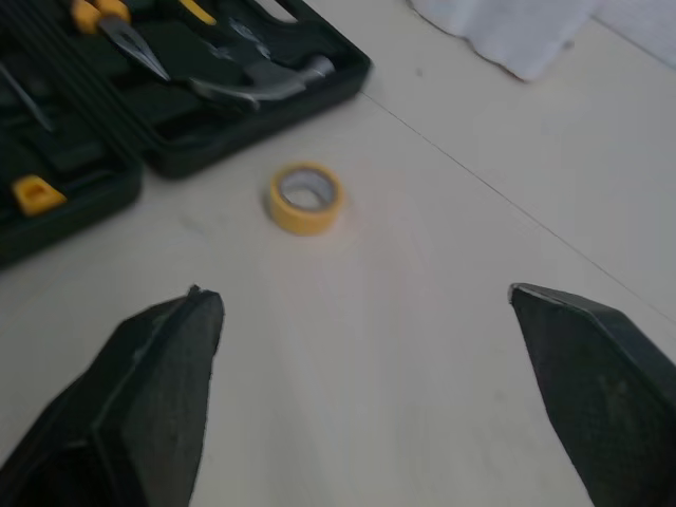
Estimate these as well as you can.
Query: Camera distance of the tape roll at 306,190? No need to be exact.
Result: 28 cm
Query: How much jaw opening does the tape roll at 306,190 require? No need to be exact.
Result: 5 cm
